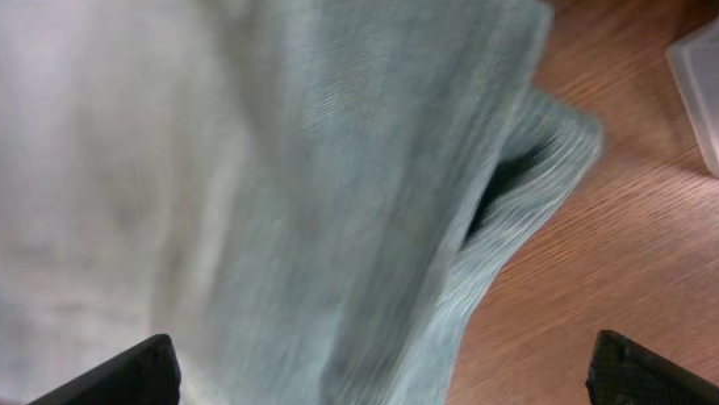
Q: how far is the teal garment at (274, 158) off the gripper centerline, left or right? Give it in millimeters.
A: left by 32mm
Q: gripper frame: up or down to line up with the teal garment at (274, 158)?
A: up
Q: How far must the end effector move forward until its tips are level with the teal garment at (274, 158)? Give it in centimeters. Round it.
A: ~5cm
